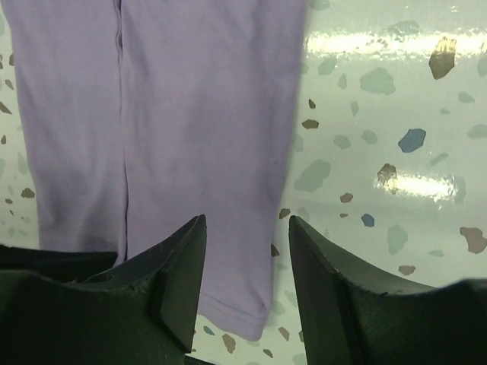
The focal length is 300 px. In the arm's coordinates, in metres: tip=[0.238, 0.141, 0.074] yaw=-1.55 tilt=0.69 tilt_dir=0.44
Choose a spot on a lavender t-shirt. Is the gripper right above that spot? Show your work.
Lavender t-shirt: pixel (190, 114)
Spot straight below the gripper: (277, 190)
Offset right in the picture ~ -0.064 m
Offset up in the picture ~ 0.051 m
Picture right, in the arm's axes = (cos(yaw), sin(yaw)) = (cos(-1.55), sin(-1.55)) = (0.021, -1.000)
Picture up, in the arm's axes = (-sin(yaw), cos(yaw)) = (1.000, 0.021)
Move = offset right * picture right + offset up * picture up = -0.064 * (0.021, -1.000) + 0.051 * (1.000, 0.021) = (0.050, 0.065) m
New position = tip + move = (0.238, 0.141) + (0.050, 0.065) = (0.288, 0.206) m
Length of the move = sqrt(0.050**2 + 0.065**2) = 0.082 m
Lined up (within 0.02 m)? 0.082 >= 0.02, so no
